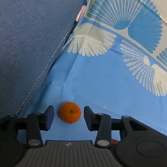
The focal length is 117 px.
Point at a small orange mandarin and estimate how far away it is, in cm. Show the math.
Pixel: (70, 112)
Endpoints: (60, 106), (79, 119)
Size in pixels = √((79 - 60)² + (119 - 106)²) = 23 px
Physical size ≈ 4.0 cm
Distance = focal length × physical size / size in pixels = 117 × 4.0 / 23 = 20.3 cm
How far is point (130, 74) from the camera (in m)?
0.317
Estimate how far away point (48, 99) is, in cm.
21.3
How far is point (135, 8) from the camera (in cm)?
26.8
